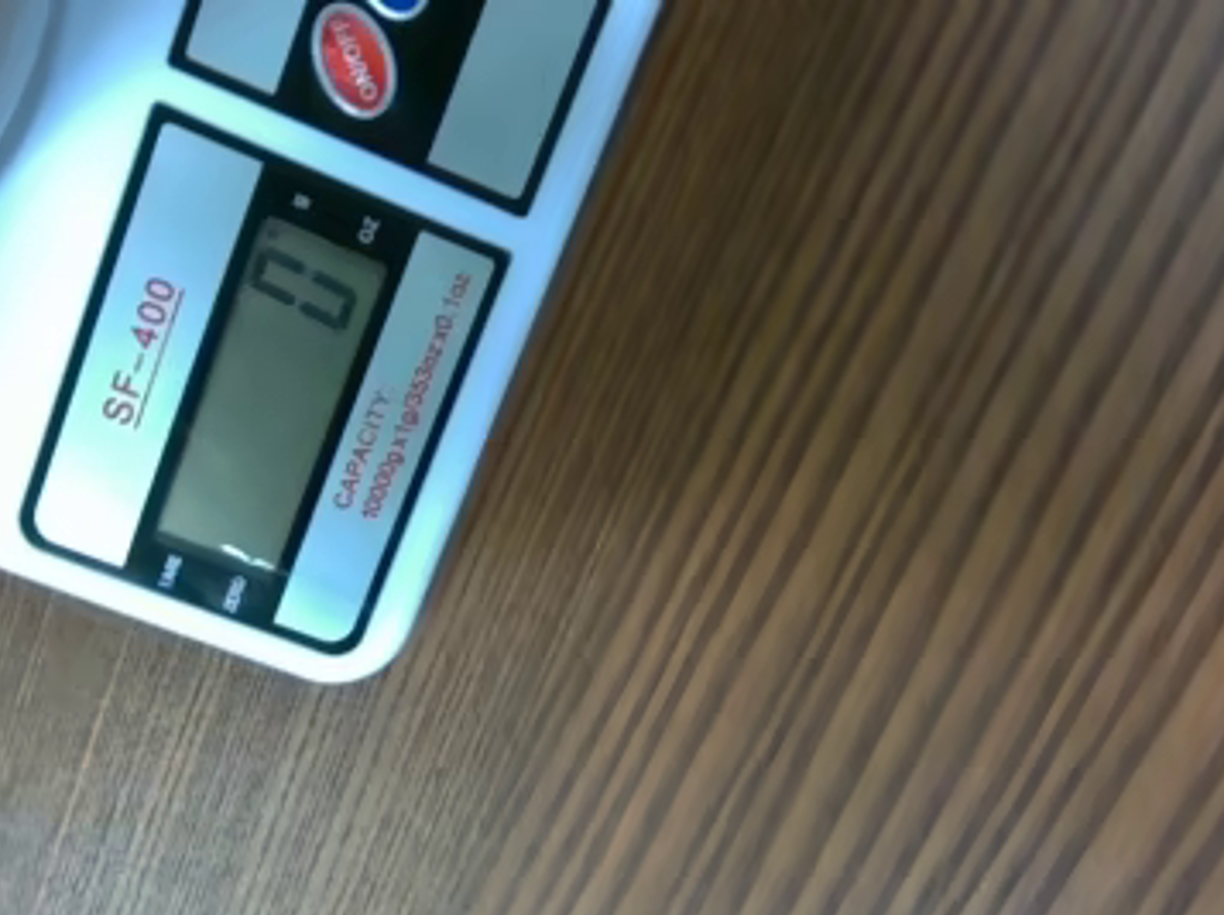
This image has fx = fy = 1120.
Which side, right or left, should the arm veer to avoid clipping the display?
Right.
On which side should I place a label so it stays clear of the display, left or right?
Right.
Between the scale near (156, 395) and the image centre, which has the larger pixel x-coordinate, the object or the centre?
The centre.
